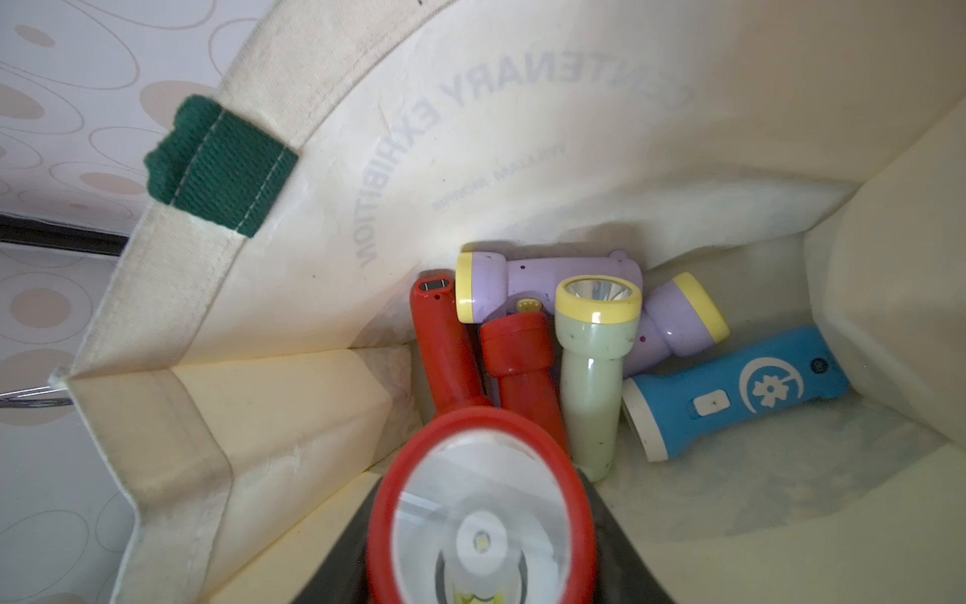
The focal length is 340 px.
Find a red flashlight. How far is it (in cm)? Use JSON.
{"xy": [448, 359], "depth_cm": 22.9}
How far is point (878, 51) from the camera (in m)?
0.09
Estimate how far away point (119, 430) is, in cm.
12.0
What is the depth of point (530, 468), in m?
0.06
